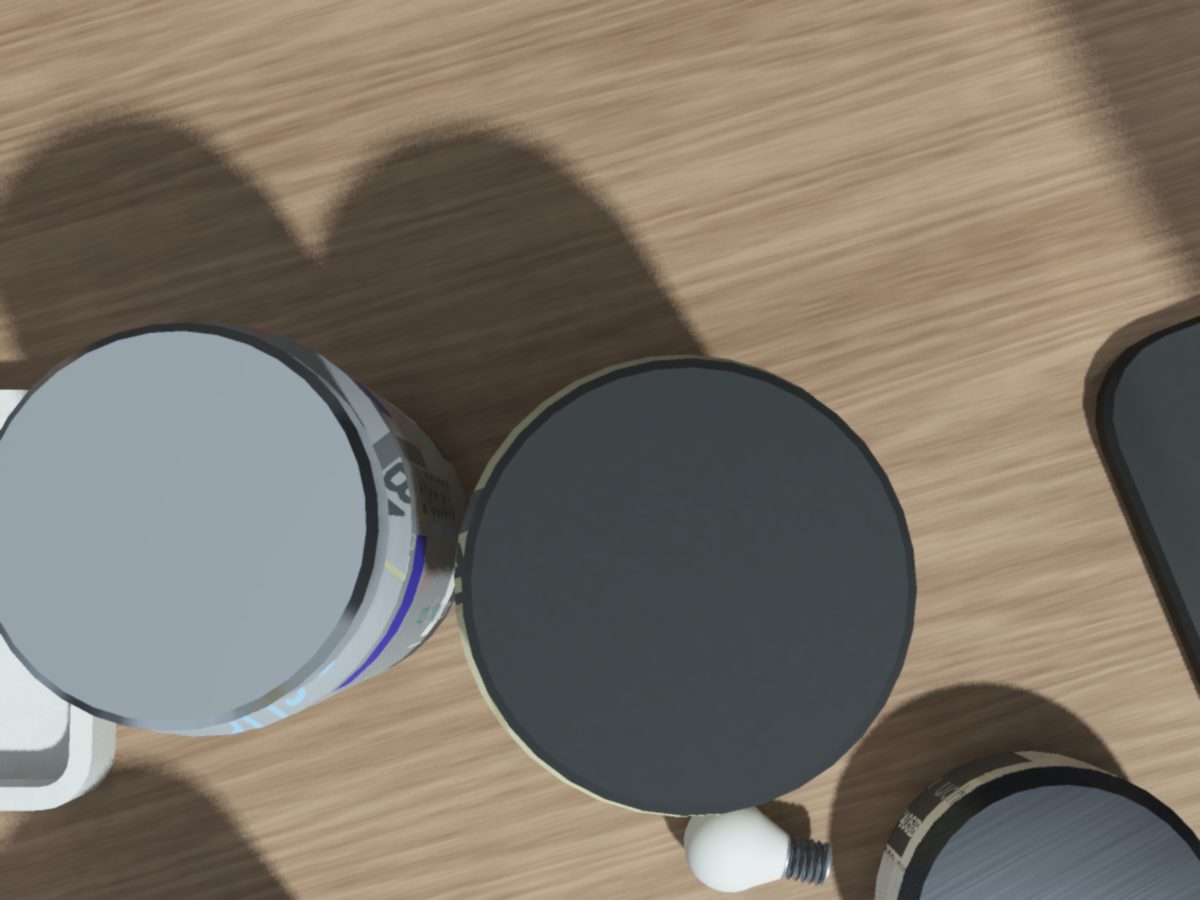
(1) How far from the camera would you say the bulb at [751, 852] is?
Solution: 33.9 cm
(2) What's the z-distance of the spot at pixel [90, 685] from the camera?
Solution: 23.8 cm
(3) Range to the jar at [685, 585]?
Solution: 23.3 cm
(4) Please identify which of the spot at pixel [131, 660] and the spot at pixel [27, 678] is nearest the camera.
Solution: the spot at pixel [131, 660]
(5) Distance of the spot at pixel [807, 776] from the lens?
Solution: 23.1 cm
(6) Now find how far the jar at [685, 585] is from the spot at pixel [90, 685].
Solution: 11.0 cm
